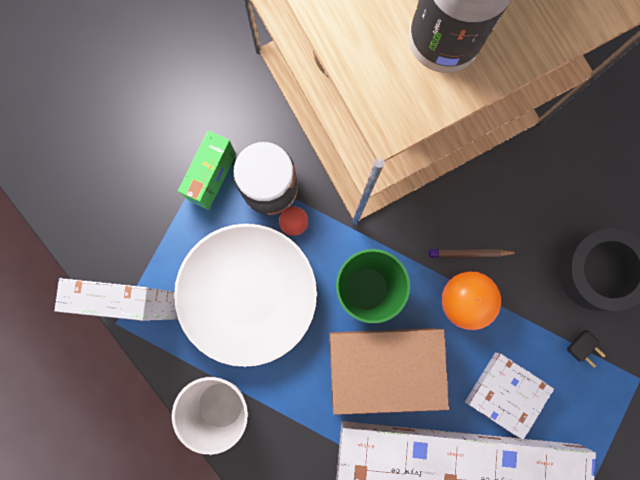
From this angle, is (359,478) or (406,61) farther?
(359,478)

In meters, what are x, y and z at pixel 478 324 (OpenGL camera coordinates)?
(0.203, -0.108, -0.852)

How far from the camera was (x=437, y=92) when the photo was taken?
56.0 centimetres

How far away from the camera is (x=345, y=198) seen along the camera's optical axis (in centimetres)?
91.7

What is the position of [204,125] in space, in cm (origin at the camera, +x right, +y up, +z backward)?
(-16.3, 16.2, -93.8)

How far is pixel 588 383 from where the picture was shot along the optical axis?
900mm

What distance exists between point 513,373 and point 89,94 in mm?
700

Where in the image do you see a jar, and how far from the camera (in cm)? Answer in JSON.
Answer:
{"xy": [266, 178], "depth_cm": 81.4}

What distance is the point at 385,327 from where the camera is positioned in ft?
2.978

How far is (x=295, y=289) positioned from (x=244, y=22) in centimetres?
39.2

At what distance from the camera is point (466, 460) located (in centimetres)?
83.5

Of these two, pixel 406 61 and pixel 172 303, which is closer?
pixel 406 61

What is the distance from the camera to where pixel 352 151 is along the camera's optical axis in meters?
0.739

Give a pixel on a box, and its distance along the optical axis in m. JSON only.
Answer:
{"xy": [388, 371], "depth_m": 0.821}

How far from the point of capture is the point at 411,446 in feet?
2.745

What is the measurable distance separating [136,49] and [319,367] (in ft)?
1.705

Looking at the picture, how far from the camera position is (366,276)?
911 millimetres

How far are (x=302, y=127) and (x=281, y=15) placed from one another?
0.199 metres

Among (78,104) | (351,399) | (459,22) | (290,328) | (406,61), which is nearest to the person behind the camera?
(459,22)
